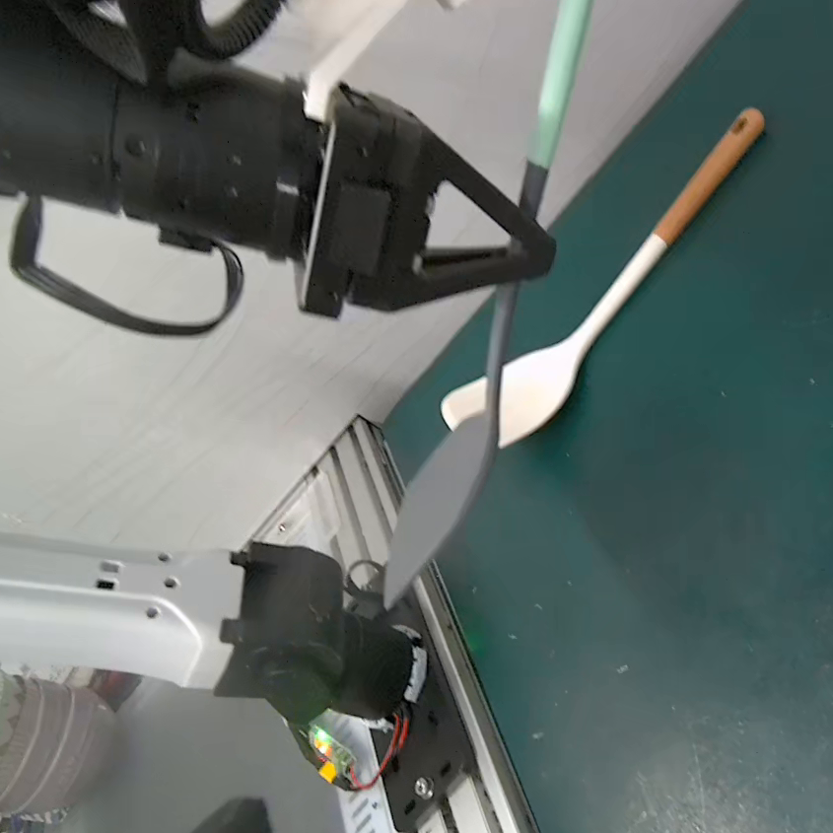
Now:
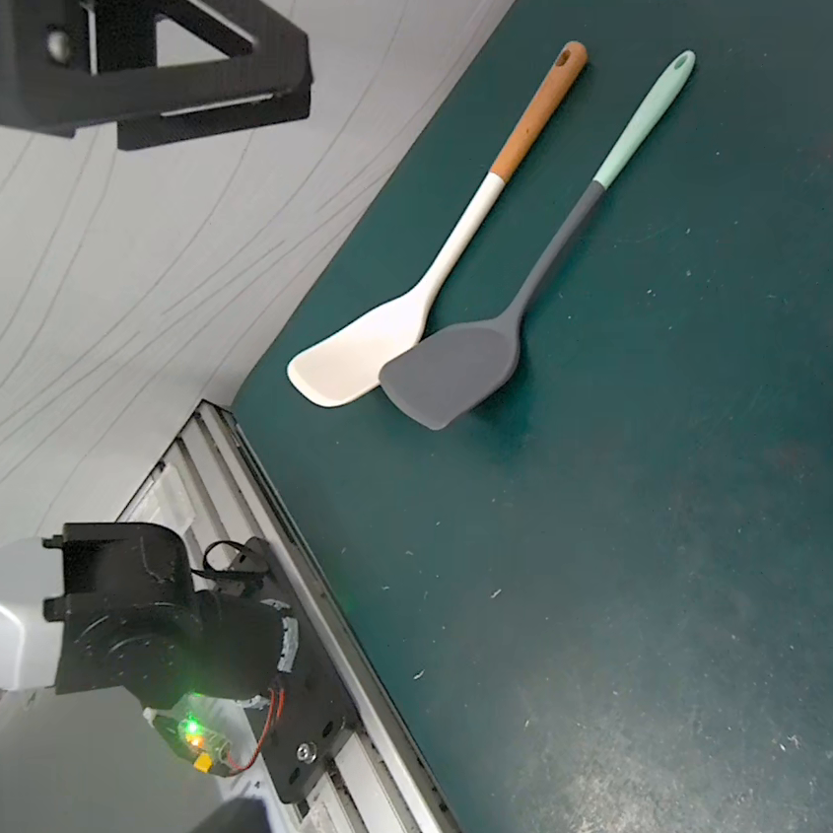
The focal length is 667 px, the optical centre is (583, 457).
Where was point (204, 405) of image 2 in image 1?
[358, 420]
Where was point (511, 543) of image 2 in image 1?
[642, 620]
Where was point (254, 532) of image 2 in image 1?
[392, 554]
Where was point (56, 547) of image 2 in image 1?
[240, 564]
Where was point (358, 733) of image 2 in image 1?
[472, 778]
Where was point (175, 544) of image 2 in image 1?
[334, 575]
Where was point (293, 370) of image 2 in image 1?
[446, 405]
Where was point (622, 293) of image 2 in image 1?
[783, 378]
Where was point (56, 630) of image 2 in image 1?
[227, 650]
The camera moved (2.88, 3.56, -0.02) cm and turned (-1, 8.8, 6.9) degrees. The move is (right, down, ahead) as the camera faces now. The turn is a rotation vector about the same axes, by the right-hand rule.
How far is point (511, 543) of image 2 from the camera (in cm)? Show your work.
In image 1: (642, 620)
Lens distortion: small, but non-square pixels can throw off triangulation
Depth by eye ≈ 42.0 cm
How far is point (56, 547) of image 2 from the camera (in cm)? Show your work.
In image 1: (240, 564)
Lens distortion: small
Corrected for the turn = (240, 564) rotated by (1, -8.8, -6.9) degrees = (117, 613)
Shift in y = 613 - 547 = 66 px
Pixels from centre = 613 - 457 = 156 px
Depth = (focal length × move down - pixels from centre × move ahead) / shift = (667 × 3.56 - 156 × (-0.02)) / 66 = (2374.52 - (-3.12)) / 66 = 2377.64 / 66 = 36.0 cm
